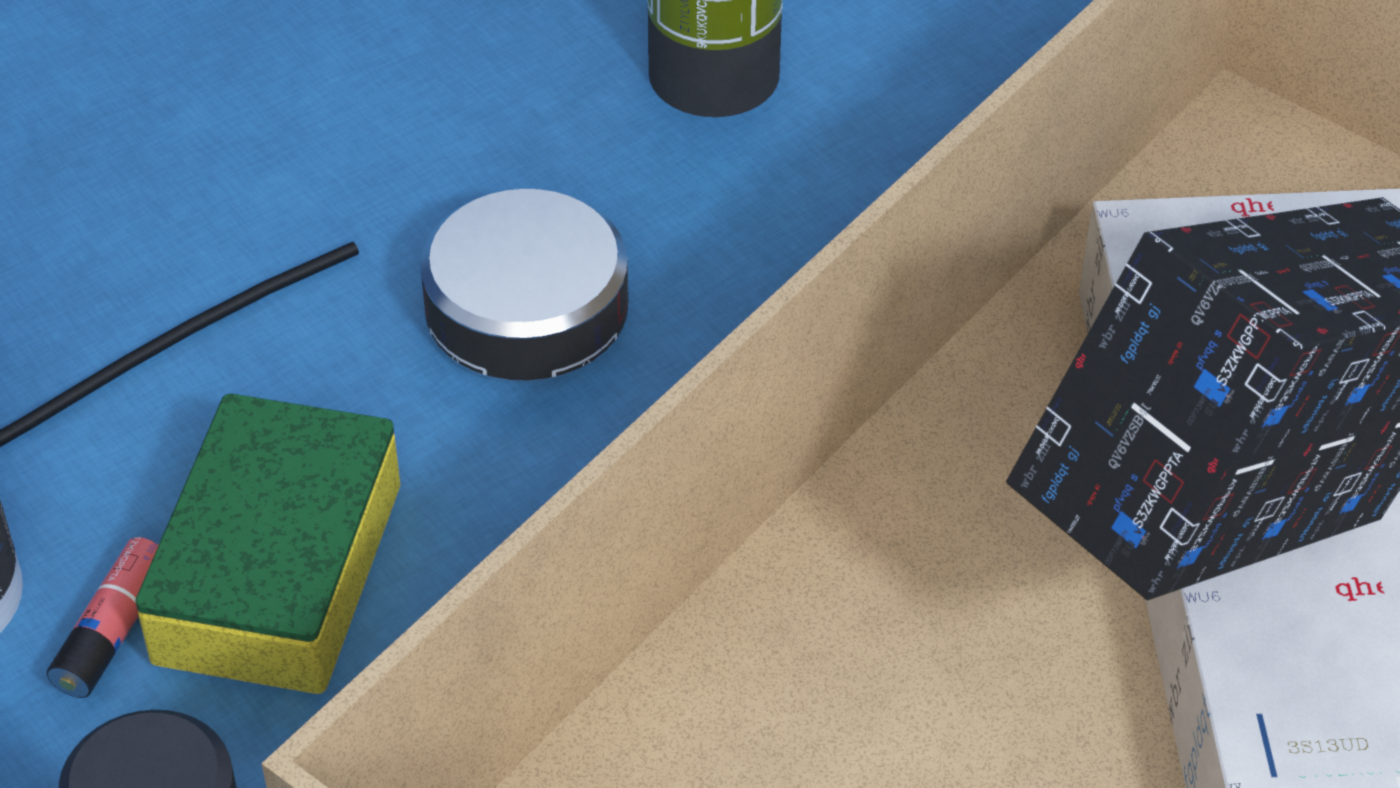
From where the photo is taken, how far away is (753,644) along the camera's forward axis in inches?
40.83

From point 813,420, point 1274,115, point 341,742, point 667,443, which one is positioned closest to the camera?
point 341,742

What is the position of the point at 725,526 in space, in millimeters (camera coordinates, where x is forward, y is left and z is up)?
(1048, -10, -50)

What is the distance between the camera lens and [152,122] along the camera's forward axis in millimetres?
1231

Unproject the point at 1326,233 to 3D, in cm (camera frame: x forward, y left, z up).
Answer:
(93.3, -21.3, 5.4)

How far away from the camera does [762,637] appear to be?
103.9 cm

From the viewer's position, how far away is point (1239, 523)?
2.947ft

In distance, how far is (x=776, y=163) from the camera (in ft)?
3.988

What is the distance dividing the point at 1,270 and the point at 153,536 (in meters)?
0.167

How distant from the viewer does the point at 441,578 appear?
1.061m

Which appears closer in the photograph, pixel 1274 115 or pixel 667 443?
pixel 667 443

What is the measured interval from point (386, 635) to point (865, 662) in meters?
0.181

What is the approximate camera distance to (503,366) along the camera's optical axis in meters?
1.117

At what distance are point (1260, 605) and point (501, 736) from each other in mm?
275

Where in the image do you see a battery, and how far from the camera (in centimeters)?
(102, 623), 102.4 centimeters

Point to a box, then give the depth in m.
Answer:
(1230, 397), 0.854 m

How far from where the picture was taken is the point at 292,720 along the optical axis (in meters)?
1.017

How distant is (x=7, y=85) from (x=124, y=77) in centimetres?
5.3

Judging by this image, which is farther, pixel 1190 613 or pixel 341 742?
pixel 1190 613
